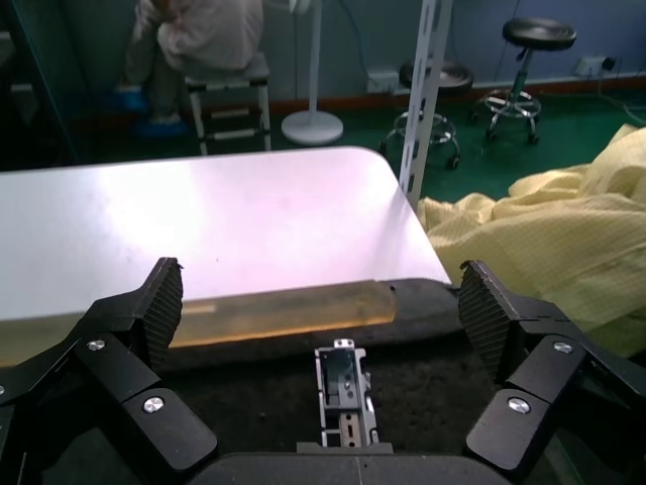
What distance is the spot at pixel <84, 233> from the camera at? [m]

Close to 0.459 meters.

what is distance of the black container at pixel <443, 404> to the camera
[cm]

The black container at pixel <443, 404> sits about 30.6 centimeters away.

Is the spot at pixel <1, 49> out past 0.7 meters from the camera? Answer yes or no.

Yes

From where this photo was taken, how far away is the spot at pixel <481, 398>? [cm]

The spot at pixel <481, 398> sits about 31.0 centimeters away.

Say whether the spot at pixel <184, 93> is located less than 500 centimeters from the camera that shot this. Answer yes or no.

Yes

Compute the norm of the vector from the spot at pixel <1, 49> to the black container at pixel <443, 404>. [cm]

About 181.7 centimeters apart.

